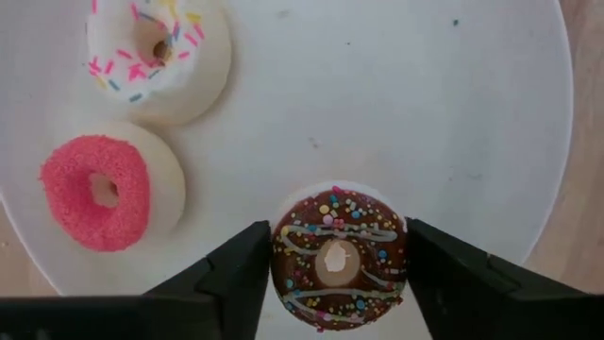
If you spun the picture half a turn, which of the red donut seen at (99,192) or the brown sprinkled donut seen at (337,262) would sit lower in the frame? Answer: The red donut
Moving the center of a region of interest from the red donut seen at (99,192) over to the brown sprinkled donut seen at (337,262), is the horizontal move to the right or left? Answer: Right
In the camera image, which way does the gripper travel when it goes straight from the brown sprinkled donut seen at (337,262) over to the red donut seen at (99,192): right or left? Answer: Left
